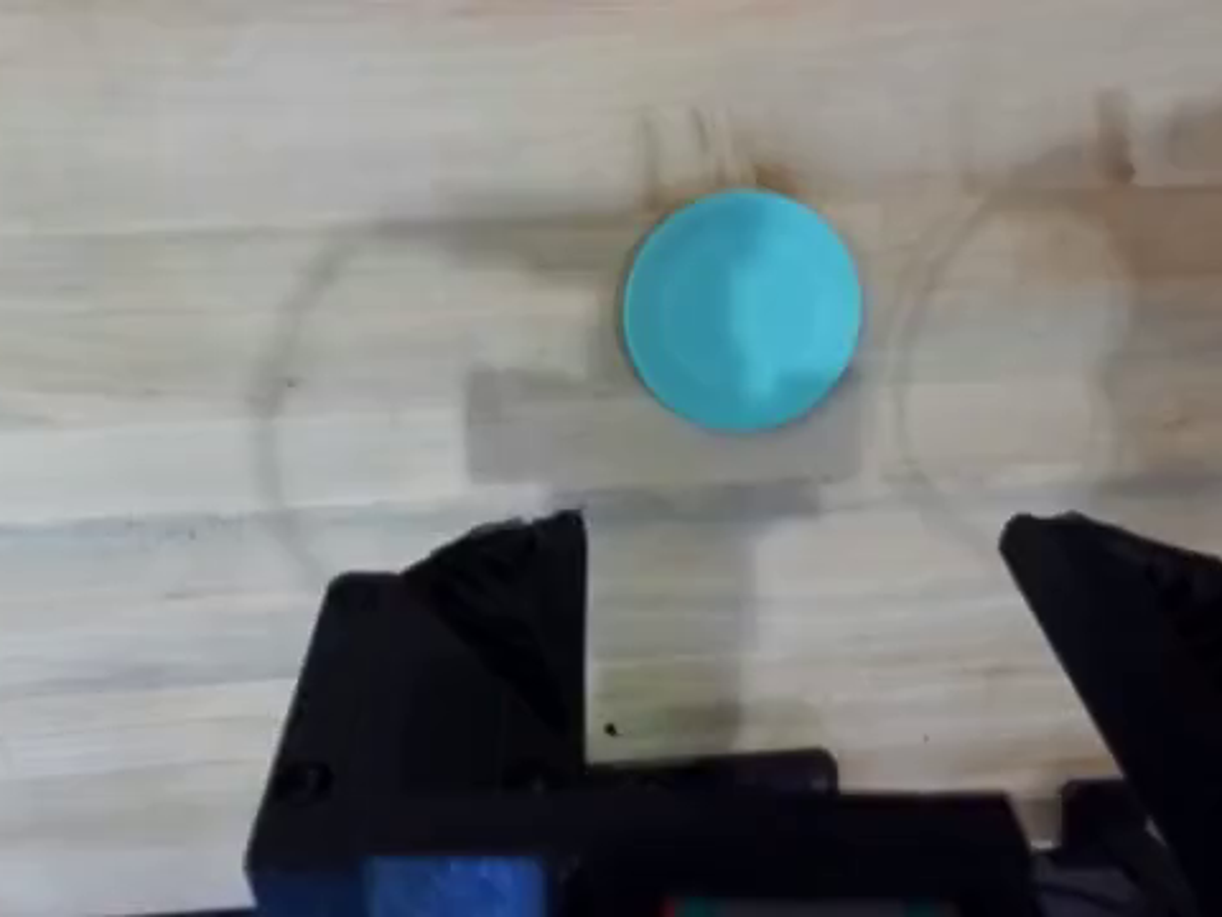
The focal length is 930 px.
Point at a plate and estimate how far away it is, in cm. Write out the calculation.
Pixel: (744, 306)
Opposite edges: (619, 310), (861, 310)
Size in the image = 861 − 619 = 242 px
Real size ≈ 11.7 cm
Depth = focal length × real size / size in the image = 930 × 11.7 / 242 = 45.0 cm
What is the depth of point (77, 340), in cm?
44.5
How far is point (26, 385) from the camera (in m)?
0.448
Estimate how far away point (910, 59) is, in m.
0.438
